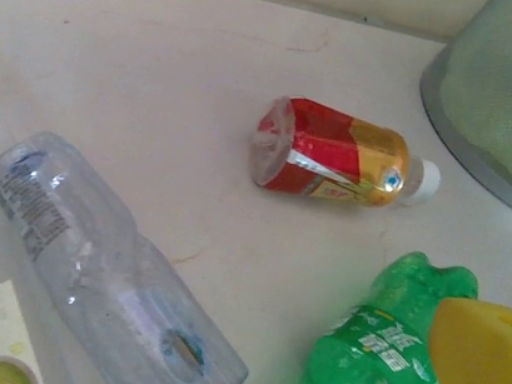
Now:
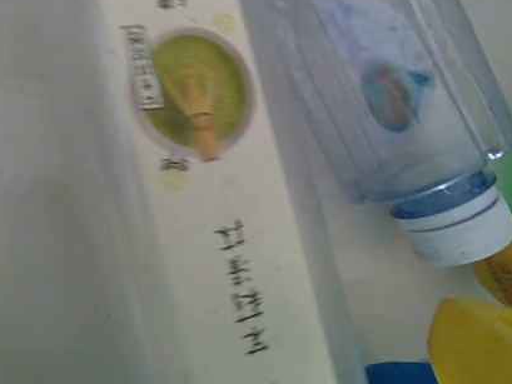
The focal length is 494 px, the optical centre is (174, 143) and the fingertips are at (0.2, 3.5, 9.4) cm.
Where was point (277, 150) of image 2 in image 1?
out of view
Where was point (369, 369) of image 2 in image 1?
out of view
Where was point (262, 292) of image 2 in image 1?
out of view
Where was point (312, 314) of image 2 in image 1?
out of view
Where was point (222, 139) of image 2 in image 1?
out of view
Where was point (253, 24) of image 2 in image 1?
[37, 345]
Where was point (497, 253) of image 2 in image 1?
out of view
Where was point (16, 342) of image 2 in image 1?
out of view
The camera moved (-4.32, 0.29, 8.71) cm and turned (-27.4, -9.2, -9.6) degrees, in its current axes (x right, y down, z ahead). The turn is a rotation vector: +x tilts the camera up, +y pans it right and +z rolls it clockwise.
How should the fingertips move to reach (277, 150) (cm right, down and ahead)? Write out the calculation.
Match in image 1: out of view, so can't triangulate
Depth by eye ≈ 11.5 cm
Right of the camera = (x - centre x) * depth / focal length = (277 - 174) * 11.5 / 494 = 2.4 cm
Down from the camera = (y - centre y) * depth / focal length = (150 - 143) * 11.5 / 494 = 0.2 cm
From the fingertips = (right, down, depth) - fingertips = (2.4, 0.2, 11.5) - (0.2, 3.5, 9.4) = (2.2, -3.3, 2.1) cm
Between the fingers? no
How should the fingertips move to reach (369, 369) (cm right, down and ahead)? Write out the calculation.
Match in image 1: out of view, so can't triangulate
Depth by eye ≈ 14.8 cm
Right of the camera = (x - centre x) * depth / focal length = (369 - 174) * 14.8 / 494 = 5.8 cm
Down from the camera = (y - centre y) * depth / focal length = (369 - 143) * 14.8 / 494 = 6.8 cm
From the fingertips = (right, down, depth) - fingertips = (5.8, 6.8, 14.8) - (0.2, 3.5, 9.4) = (5.6, 3.3, 5.4) cm
Between the fingers? no
